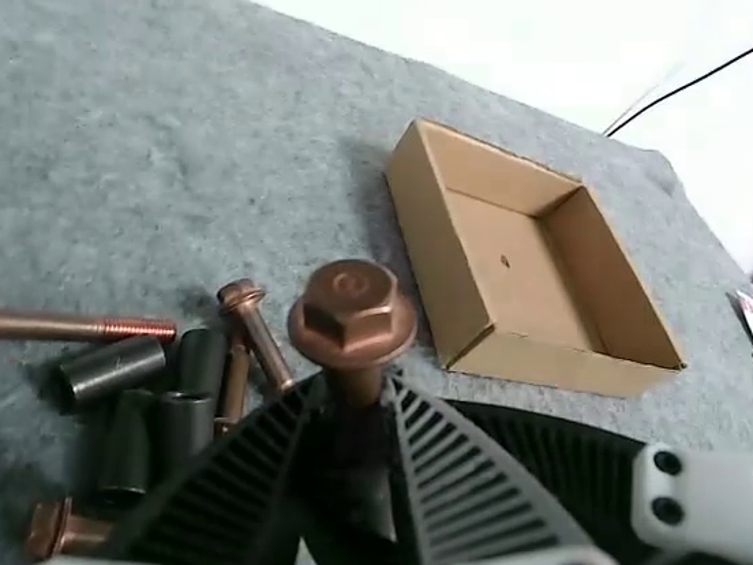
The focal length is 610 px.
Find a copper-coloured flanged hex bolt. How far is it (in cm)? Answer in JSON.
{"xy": [351, 320], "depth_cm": 9.3}
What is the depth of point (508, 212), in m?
0.432
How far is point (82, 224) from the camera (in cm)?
24.9
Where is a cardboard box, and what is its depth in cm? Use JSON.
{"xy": [536, 296], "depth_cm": 38.5}
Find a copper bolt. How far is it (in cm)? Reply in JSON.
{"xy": [56, 531], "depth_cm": 17.0}
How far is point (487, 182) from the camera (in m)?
0.411
